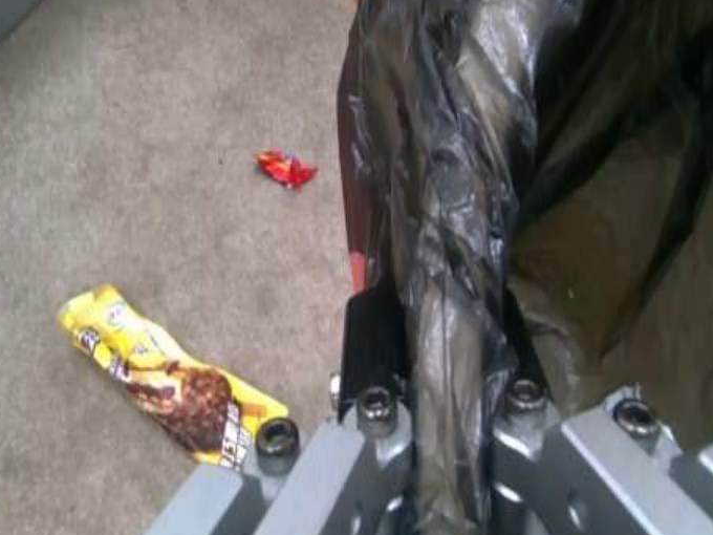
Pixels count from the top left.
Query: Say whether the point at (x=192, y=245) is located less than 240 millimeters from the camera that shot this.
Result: No.
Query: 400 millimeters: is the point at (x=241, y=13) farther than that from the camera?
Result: Yes.
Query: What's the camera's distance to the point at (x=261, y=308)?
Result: About 53.3 centimeters.
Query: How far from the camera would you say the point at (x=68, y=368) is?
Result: About 45.1 centimeters.
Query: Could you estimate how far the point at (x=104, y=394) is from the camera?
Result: About 45.0 centimeters.
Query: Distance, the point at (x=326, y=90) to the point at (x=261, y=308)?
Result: About 32.7 centimeters.
